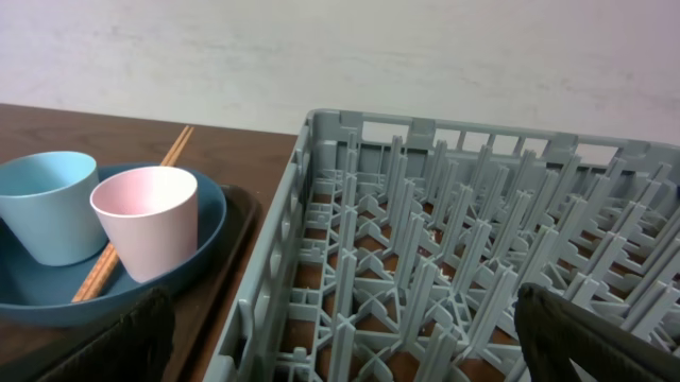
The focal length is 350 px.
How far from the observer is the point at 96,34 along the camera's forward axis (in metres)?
0.56

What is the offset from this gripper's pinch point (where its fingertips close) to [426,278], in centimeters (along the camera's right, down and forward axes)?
(6.1, 2.5, 13.7)

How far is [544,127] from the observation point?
58.1 cm

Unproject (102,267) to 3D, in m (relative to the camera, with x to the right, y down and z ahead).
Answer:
(-0.197, 0.066, 0.287)

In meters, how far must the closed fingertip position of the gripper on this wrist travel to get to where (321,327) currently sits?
0.18

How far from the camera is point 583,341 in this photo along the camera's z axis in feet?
0.22

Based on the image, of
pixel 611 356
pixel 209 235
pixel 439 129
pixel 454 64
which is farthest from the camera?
pixel 454 64

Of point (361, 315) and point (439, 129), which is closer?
point (361, 315)

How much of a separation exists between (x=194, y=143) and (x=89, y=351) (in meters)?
0.54

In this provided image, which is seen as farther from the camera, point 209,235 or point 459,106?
point 459,106

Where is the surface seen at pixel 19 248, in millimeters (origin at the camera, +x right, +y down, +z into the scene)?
(-283, 53, 304)

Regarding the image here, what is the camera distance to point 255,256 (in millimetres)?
206

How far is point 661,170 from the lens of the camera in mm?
452

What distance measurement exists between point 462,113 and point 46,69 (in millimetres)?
727

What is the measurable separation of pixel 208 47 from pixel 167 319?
1.838ft

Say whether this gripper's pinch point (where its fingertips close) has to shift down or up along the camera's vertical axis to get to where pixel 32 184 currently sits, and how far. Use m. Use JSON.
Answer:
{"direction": "up", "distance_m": 0.039}

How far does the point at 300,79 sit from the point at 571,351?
1.833 feet

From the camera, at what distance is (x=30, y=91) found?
2.044 feet

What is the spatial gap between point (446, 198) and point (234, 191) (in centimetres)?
26.2

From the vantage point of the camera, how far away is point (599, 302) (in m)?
0.31

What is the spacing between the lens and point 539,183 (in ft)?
1.47

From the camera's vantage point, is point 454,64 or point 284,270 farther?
point 454,64

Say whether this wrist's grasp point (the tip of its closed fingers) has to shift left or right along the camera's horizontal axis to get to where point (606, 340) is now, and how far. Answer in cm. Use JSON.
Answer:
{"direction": "right", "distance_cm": 5.1}

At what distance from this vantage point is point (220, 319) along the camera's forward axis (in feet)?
0.93

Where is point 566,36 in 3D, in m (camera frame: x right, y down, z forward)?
(0.344, -0.229, 0.511)

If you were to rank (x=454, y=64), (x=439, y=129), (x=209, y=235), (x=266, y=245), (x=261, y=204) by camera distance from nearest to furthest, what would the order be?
(x=266, y=245), (x=209, y=235), (x=261, y=204), (x=439, y=129), (x=454, y=64)

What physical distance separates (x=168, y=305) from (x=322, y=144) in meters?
0.38
